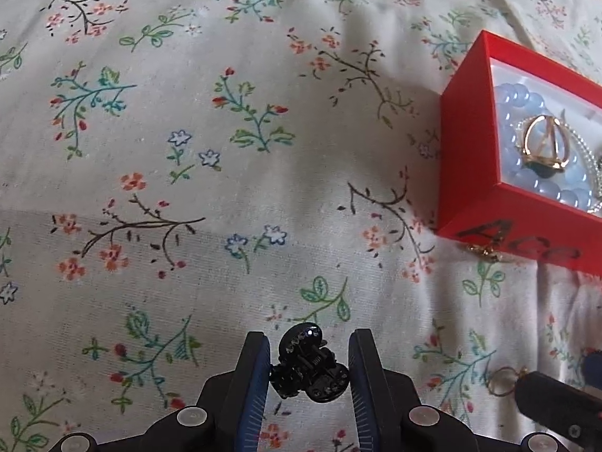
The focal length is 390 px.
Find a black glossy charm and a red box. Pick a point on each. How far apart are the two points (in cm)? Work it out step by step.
Black glossy charm: pixel (307, 367), depth ≈ 11.4 cm
Red box: pixel (480, 210), depth ≈ 15.2 cm
Difference in the image plane ≈ 8.8 cm
Depth difference = 15.2 − 11.4 = 3.8 cm
Total distance = √(difference in the image plane² + depth difference²) = √(8.8² + 3.8²) = 9.6 cm
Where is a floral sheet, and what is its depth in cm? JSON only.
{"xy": [164, 103], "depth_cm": 16.7}
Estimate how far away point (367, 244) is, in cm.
16.3
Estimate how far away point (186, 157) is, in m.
0.16
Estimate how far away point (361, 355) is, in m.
0.10
